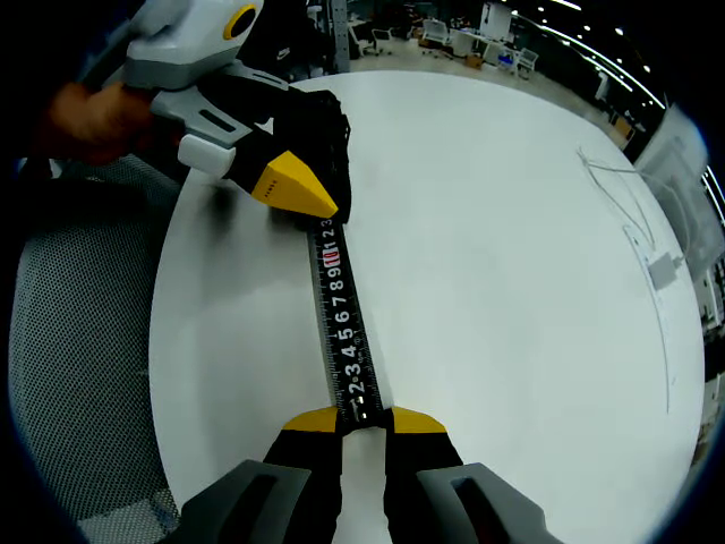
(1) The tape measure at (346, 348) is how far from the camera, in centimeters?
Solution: 11.7
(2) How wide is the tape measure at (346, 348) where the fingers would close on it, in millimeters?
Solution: 22
